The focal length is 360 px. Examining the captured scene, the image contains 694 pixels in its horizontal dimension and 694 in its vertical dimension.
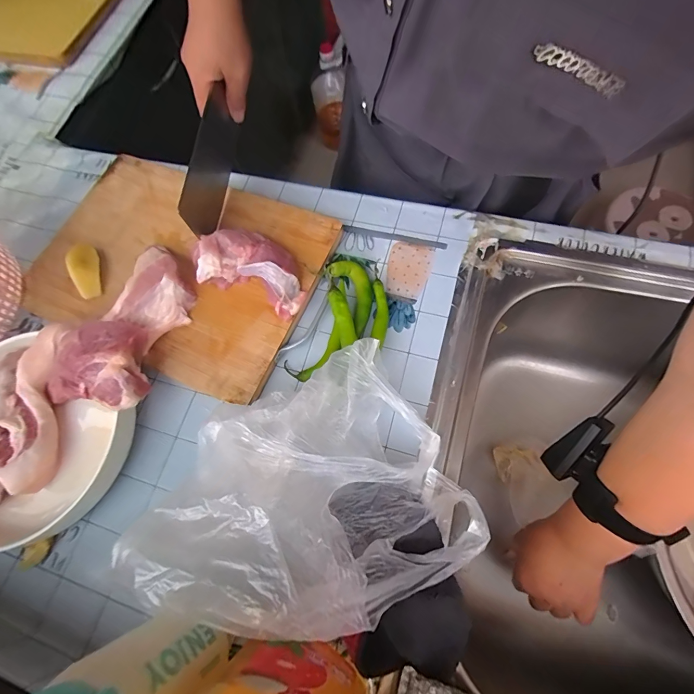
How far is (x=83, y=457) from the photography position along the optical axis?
38.7 centimetres

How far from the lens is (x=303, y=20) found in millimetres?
1218

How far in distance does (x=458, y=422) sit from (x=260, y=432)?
0.183 metres

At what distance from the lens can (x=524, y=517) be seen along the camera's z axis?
417 mm

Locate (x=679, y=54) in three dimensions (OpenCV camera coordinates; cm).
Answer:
(14.0, -12.3, 15.3)

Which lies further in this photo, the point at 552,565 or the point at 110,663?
the point at 552,565

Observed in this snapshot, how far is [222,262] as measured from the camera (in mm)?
388

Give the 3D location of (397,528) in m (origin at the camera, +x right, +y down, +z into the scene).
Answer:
(0.040, 0.144, 0.285)

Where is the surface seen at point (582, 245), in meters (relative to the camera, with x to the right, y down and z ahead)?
(0.259, -0.111, 0.398)

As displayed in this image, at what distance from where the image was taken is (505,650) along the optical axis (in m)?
0.457

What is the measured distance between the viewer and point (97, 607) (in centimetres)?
32.4

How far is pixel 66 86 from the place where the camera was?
22.23 inches

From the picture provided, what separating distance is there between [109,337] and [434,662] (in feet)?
1.277

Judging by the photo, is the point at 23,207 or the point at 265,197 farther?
the point at 23,207

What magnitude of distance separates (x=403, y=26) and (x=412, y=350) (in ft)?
0.830

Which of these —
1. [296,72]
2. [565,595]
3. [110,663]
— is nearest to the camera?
[110,663]

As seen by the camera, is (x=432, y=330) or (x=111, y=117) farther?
(x=111, y=117)

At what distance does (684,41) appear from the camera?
14.9cm

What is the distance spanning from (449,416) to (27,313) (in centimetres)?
49.6

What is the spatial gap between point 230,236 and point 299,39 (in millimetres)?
1242

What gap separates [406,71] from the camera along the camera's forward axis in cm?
25.4

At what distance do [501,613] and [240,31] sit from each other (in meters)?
0.748

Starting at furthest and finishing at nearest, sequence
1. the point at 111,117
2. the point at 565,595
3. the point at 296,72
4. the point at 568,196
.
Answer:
the point at 296,72
the point at 111,117
the point at 568,196
the point at 565,595
